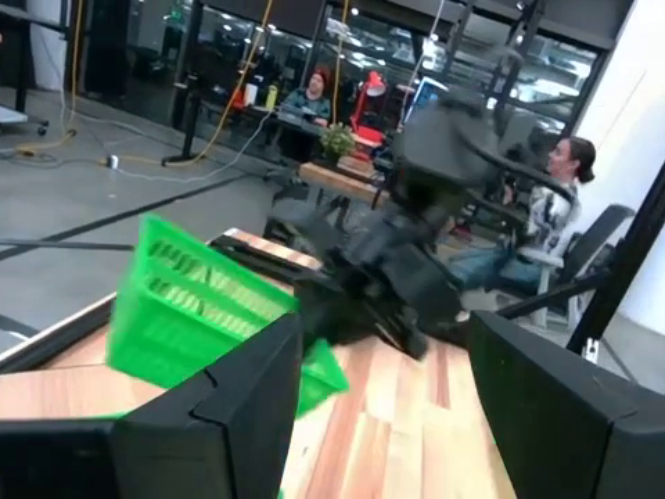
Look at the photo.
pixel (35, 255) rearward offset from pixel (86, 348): 5.5 feet
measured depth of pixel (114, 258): 8.0 feet
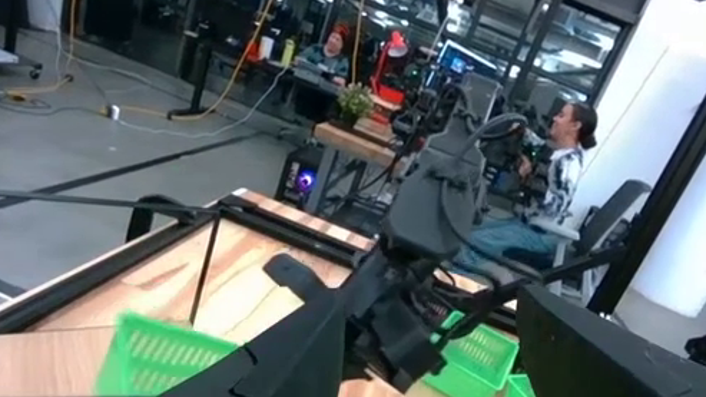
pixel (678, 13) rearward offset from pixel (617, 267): 8.8 feet
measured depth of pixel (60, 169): 8.8 feet
